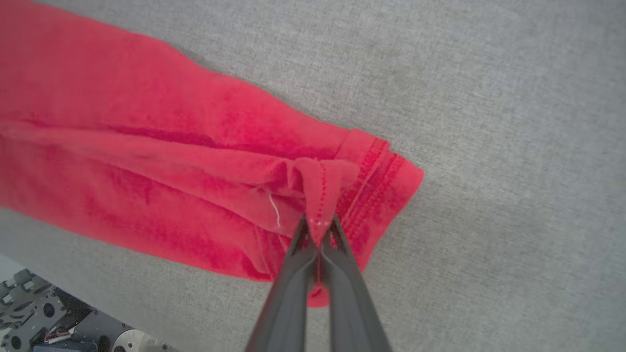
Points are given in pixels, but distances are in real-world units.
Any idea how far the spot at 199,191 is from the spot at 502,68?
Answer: About 18.1 centimetres
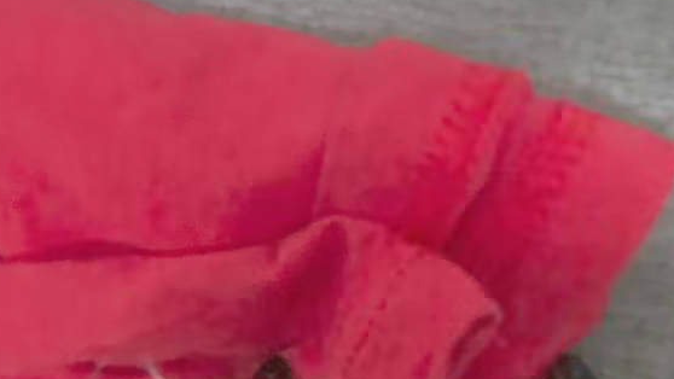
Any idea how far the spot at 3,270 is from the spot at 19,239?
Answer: About 0.6 centimetres
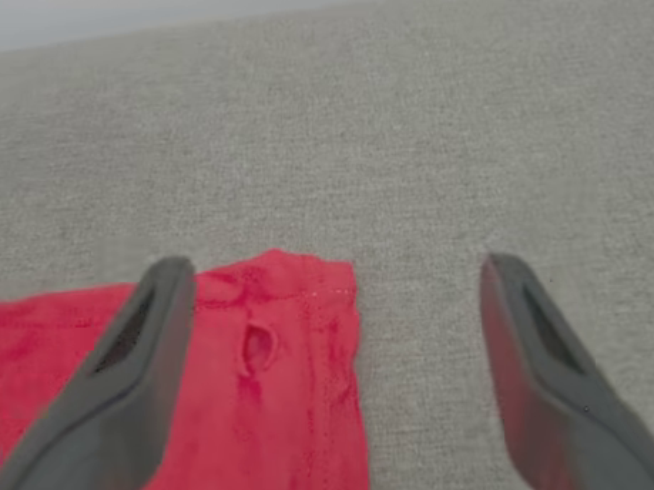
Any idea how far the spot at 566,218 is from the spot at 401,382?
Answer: About 9.0 centimetres
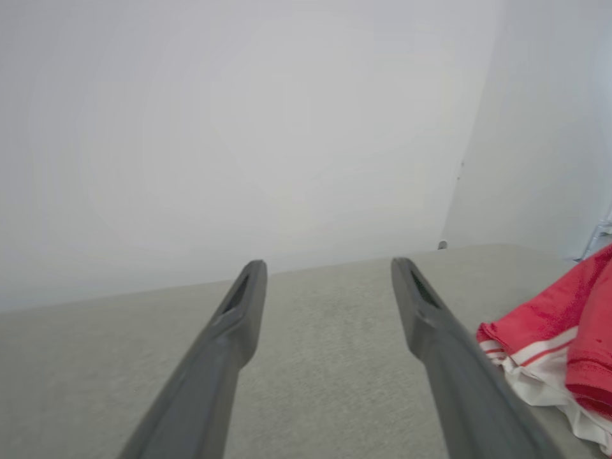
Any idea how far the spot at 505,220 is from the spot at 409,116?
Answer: About 51.0 centimetres
